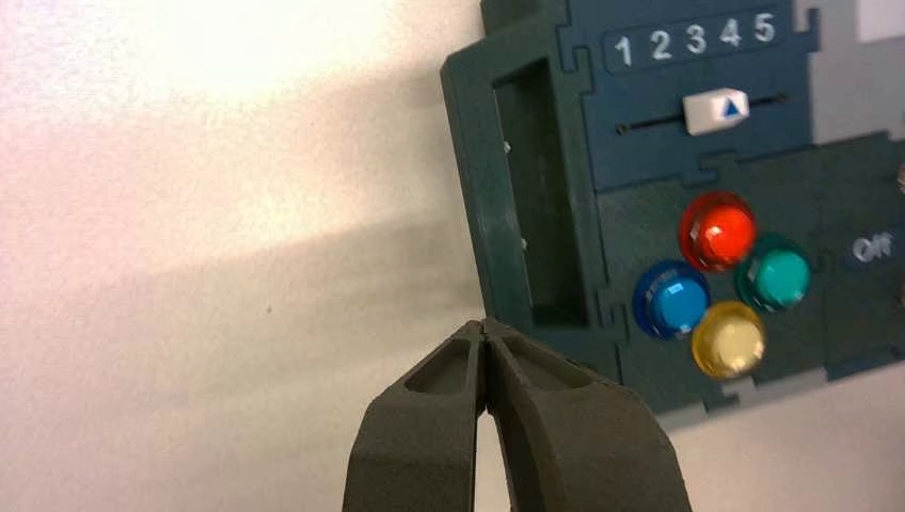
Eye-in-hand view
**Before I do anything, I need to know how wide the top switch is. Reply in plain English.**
I'd say 14 millimeters.

